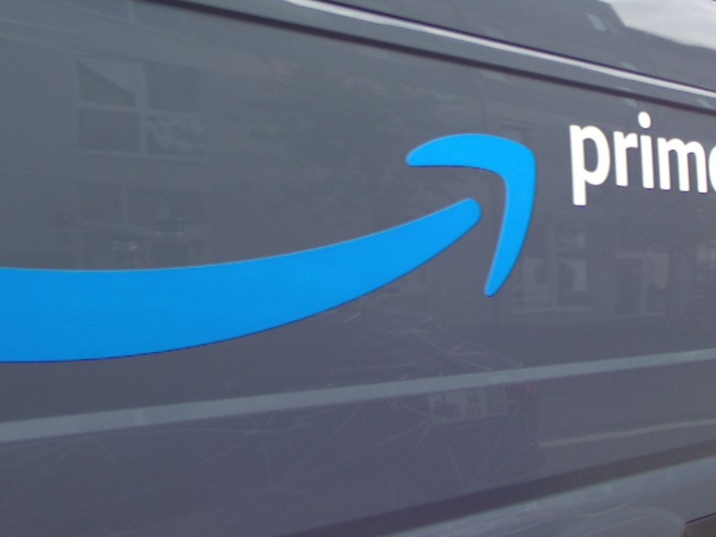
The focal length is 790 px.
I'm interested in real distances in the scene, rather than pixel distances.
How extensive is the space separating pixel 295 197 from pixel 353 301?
0.29m

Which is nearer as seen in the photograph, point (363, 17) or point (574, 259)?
point (363, 17)

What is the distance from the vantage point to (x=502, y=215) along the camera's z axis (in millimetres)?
1685

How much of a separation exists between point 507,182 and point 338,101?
62 cm

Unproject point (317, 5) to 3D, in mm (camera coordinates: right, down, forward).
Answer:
(-76, -502, 1620)

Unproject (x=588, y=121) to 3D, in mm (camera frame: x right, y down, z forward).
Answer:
(541, -335, 1804)

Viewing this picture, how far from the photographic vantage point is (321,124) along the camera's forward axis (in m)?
1.47

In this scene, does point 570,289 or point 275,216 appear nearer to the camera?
point 275,216

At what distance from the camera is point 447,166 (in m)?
1.88

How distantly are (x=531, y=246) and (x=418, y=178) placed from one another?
1.13 feet

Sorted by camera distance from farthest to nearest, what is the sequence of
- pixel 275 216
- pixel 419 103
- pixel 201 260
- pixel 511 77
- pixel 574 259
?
pixel 574 259
pixel 511 77
pixel 419 103
pixel 275 216
pixel 201 260

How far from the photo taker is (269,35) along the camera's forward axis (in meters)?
1.43

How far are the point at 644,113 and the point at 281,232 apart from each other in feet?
3.68

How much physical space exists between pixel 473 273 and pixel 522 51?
1.66ft

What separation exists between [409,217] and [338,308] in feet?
0.80

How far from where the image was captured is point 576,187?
2.05m

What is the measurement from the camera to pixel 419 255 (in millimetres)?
1820

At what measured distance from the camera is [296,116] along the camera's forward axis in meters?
1.44

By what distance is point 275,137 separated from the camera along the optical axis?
143 cm

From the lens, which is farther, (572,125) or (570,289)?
(572,125)

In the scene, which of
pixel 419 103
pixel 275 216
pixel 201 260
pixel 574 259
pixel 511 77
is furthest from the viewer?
pixel 574 259

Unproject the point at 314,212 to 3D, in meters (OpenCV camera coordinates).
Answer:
(-0.08, -0.11, 1.60)

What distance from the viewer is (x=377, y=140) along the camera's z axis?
1.55 metres
